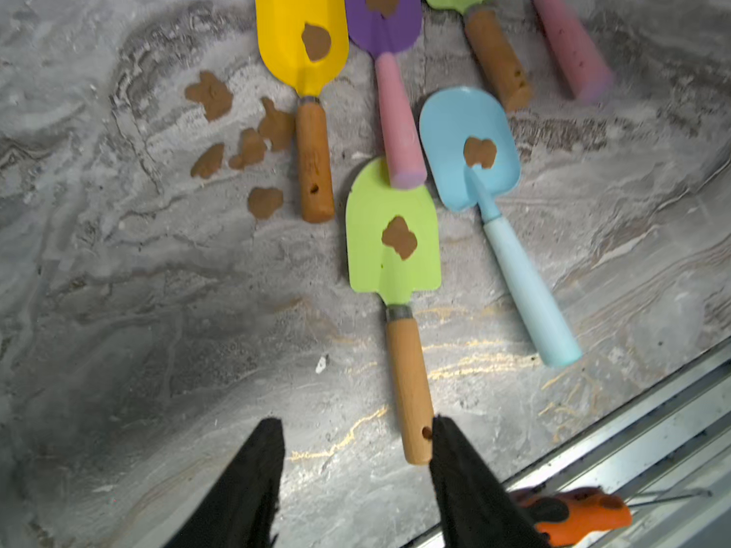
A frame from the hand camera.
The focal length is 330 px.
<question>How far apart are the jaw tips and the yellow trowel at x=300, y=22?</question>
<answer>Approx. 27.3 centimetres.</answer>
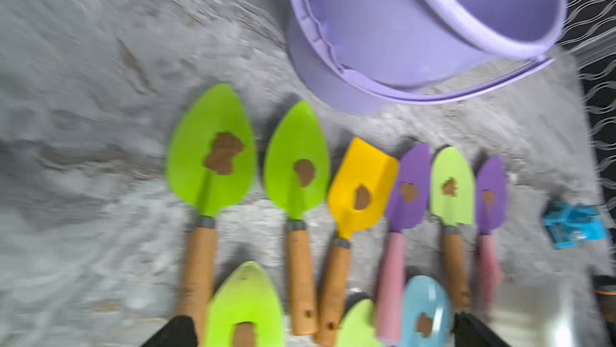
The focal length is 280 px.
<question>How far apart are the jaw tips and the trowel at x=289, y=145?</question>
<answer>Approx. 20.1 centimetres.</answer>
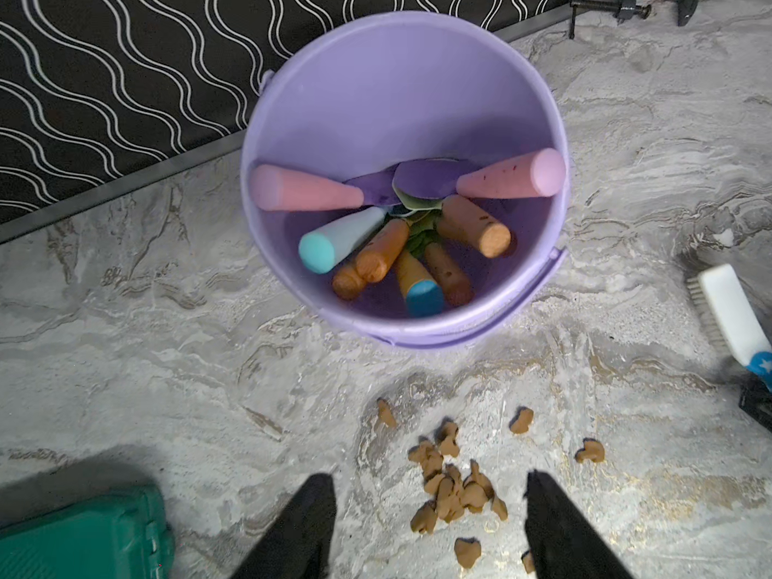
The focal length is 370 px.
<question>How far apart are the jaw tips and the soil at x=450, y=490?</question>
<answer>Approx. 28.0 centimetres.</answer>
